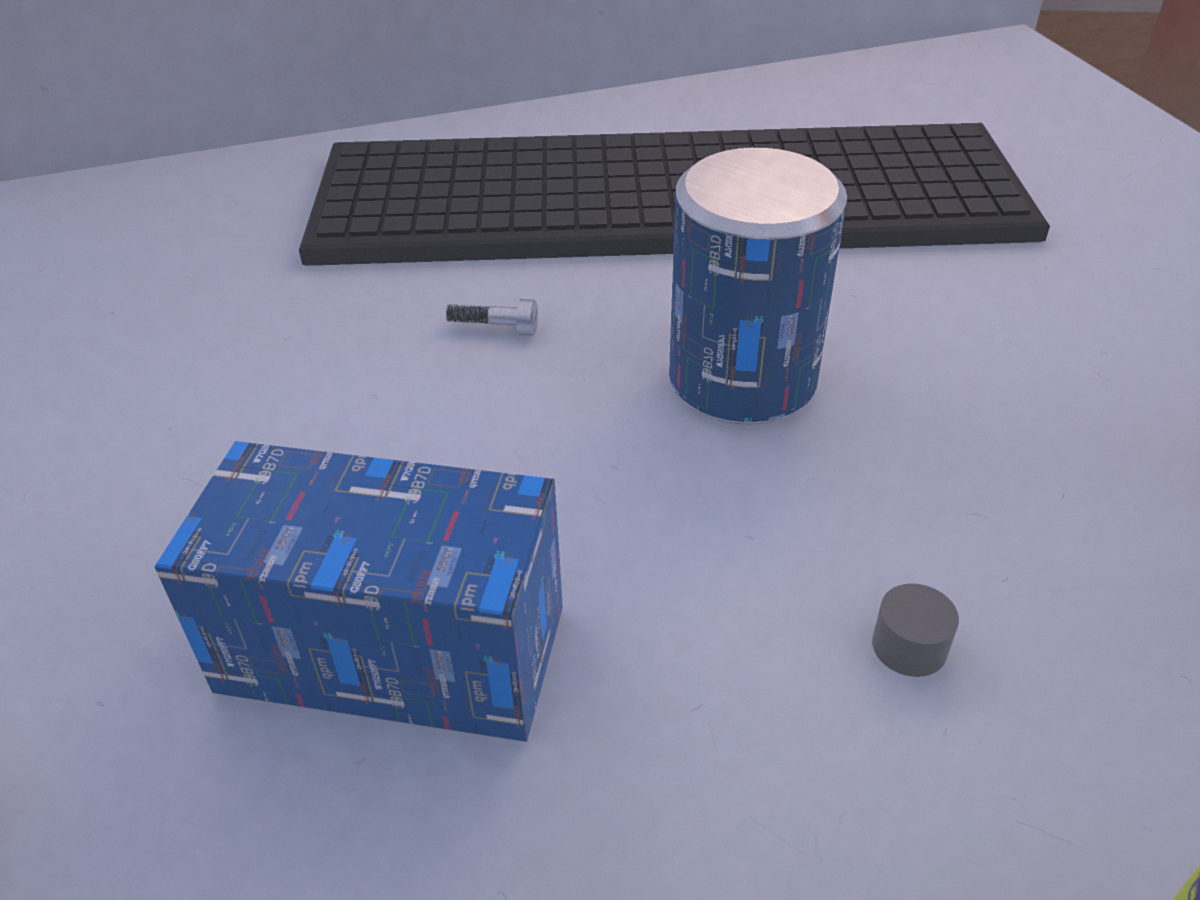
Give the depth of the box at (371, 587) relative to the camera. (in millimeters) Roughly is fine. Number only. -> 343
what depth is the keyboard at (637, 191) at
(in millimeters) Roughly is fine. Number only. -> 647
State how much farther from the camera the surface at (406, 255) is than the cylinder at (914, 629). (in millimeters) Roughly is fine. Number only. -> 219
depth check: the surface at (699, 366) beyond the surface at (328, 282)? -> No.
